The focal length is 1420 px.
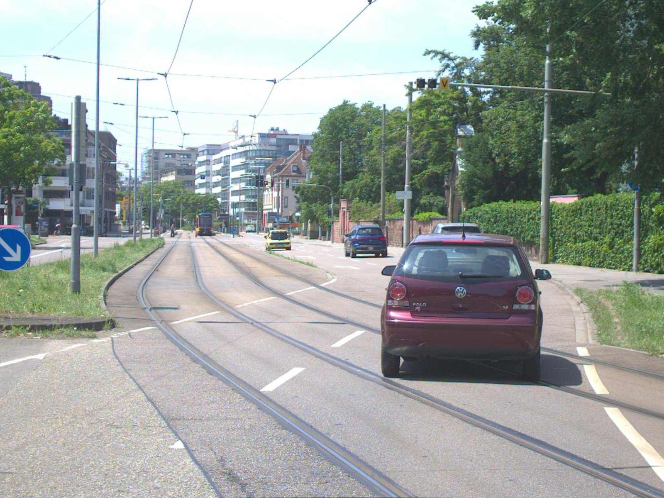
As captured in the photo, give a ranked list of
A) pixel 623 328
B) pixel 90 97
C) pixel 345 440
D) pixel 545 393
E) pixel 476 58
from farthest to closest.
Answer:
pixel 476 58, pixel 90 97, pixel 623 328, pixel 545 393, pixel 345 440

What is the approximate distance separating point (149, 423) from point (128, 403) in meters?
1.26

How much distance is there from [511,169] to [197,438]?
59493 mm

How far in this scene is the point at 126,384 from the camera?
13.2 meters

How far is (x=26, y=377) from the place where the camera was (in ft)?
45.1

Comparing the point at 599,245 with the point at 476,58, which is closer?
the point at 599,245

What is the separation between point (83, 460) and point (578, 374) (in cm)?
725

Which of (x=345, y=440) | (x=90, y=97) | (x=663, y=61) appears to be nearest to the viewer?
(x=345, y=440)

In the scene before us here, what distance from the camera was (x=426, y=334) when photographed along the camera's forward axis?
13.4 metres

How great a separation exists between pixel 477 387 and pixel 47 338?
675cm

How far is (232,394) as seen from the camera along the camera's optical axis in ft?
41.6

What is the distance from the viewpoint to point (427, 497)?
8.01m

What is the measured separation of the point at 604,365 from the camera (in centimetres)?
1593

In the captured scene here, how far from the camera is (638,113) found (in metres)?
34.7

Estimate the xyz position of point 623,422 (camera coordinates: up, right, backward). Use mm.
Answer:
(-1347, 2284, -11151)

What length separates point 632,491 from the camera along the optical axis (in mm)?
8372

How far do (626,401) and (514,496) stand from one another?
190 inches

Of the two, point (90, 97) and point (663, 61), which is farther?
point (663, 61)

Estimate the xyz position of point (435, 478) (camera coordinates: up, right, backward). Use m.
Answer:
(-1.36, 0.62, -8.50)

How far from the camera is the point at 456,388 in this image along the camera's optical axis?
13439 mm

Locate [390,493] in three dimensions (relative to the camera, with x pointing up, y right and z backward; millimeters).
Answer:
(-1389, 335, -8143)

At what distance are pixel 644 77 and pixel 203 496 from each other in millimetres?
30889
